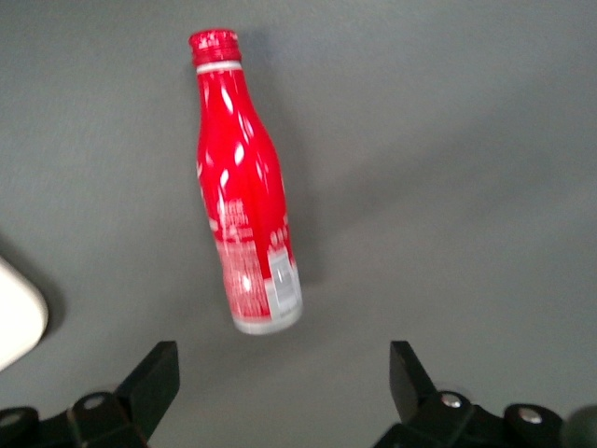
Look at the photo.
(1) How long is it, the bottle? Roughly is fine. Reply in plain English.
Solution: End to end, the bottle spans about 18 centimeters.
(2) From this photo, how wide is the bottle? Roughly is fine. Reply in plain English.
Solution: The span of the bottle from edge to edge is 5 centimeters.
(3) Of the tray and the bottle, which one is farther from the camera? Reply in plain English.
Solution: In this photo, of the bottle and the tray, the more distant one is the tray.
